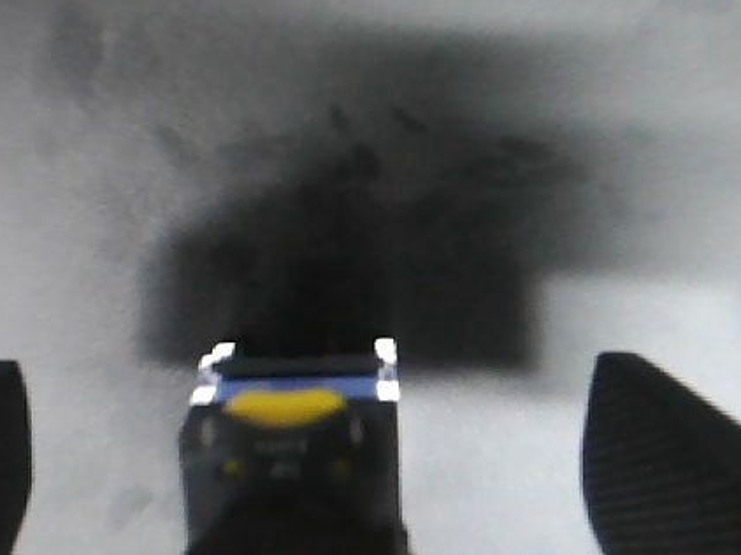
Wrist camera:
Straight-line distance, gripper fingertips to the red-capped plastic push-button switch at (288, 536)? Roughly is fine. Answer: That's about 2 centimeters.
